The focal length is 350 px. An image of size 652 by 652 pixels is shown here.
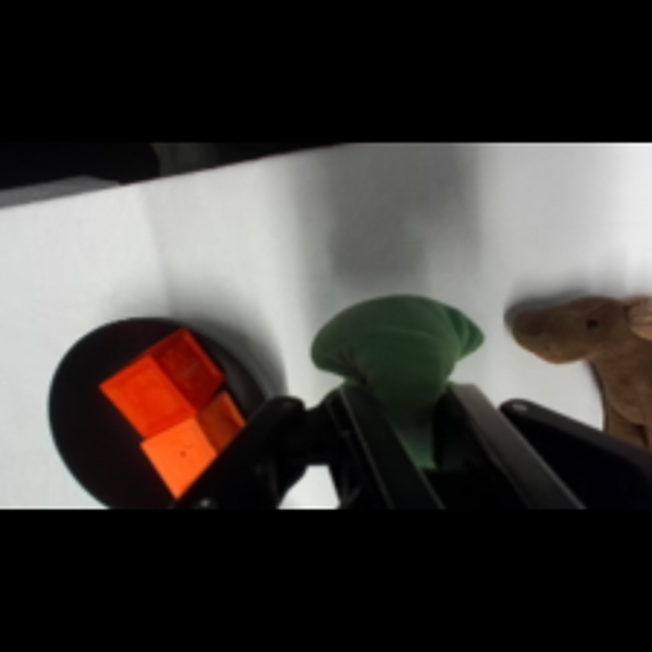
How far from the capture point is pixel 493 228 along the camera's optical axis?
27.4 centimetres

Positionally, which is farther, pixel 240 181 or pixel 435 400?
pixel 240 181

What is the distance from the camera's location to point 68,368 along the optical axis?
26.2cm

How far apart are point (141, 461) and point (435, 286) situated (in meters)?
0.291

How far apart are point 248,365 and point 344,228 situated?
132 mm

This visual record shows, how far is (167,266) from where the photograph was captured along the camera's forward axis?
0.981ft

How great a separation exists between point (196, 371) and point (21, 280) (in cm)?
18.3

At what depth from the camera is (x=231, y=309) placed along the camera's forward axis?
304 millimetres

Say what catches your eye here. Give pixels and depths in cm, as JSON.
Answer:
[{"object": "green triangle", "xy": [397, 350], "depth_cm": 12.8}]

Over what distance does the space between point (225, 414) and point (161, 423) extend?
0.049 meters

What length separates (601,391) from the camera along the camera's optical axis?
0.973ft

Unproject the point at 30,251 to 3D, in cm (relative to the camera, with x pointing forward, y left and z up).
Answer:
(30.4, 25.6, 6.8)

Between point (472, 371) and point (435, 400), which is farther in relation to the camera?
point (472, 371)

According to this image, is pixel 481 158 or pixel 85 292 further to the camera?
pixel 85 292

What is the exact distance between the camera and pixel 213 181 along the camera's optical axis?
280mm

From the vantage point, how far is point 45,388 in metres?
0.334

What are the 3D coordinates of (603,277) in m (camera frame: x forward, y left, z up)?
(0.276, -0.217, 0.041)

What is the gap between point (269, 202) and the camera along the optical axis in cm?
28.1
